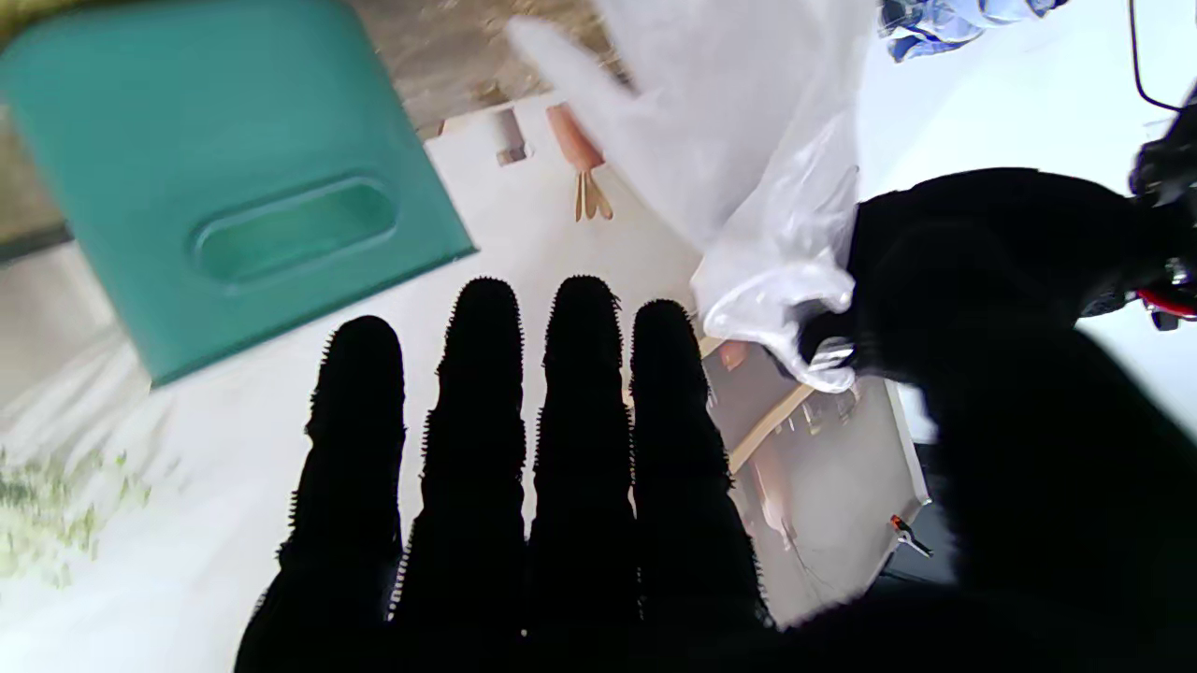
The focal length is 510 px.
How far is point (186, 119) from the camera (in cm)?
19.8
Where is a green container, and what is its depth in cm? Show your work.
Pixel: (213, 124)
Edges: (72, 229), (385, 73)
Span in pixels = sqrt((385 - 72)^2 + (229 - 73)^2) = 350 px
Physical span: about 14.6 cm
Distance = focal length * physical span / span in pixels = 510 * 14.6 / 350 = 21.3 cm
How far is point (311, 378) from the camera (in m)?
0.57
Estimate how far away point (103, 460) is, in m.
0.47
